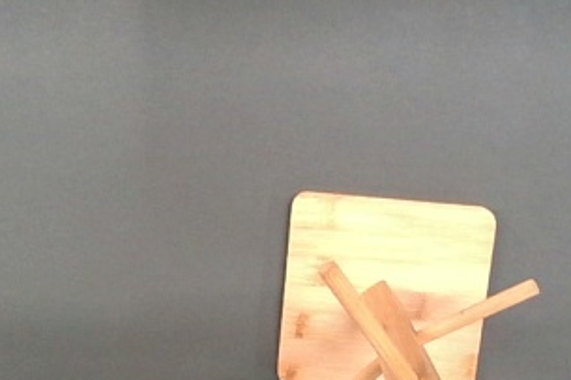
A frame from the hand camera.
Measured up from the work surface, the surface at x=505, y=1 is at 0.0 centimeters.
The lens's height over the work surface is 58.6 centimeters.
